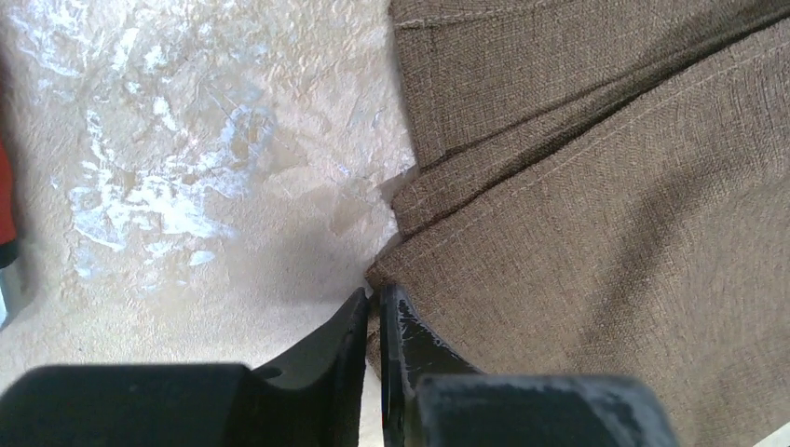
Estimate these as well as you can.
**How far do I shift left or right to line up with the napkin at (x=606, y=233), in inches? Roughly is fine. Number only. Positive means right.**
+3

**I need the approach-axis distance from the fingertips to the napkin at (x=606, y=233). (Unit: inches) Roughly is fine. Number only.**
1

